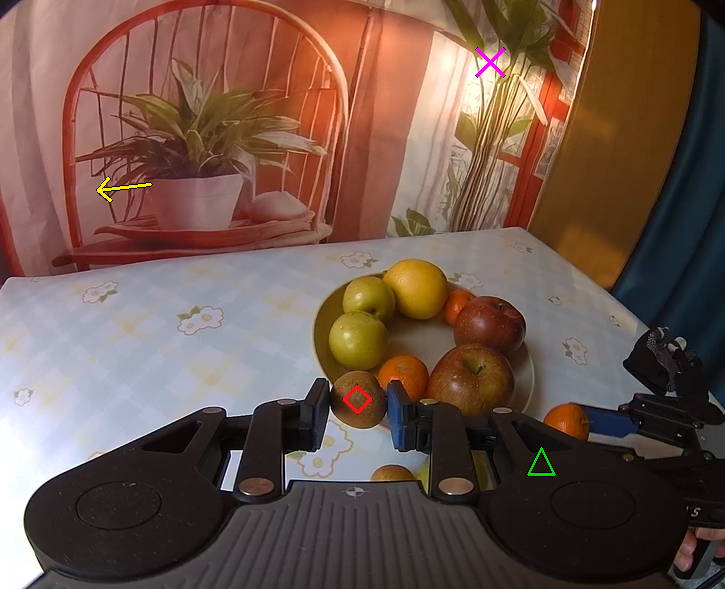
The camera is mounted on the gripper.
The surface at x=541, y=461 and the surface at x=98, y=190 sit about 20 inches from each other.
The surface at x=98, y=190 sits 13 inches from the camera.
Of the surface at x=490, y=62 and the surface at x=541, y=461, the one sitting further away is the surface at x=490, y=62.
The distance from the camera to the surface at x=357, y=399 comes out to 6 inches.
